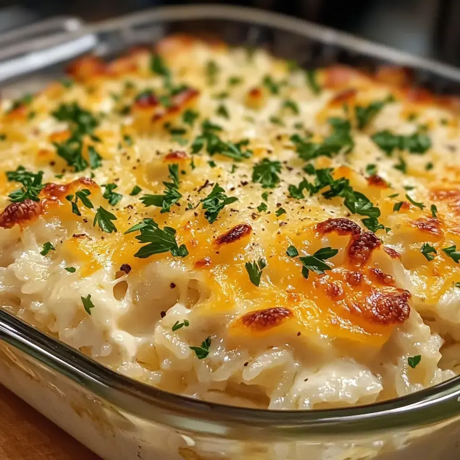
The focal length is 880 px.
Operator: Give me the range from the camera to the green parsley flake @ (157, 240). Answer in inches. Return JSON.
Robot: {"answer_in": 10.9}
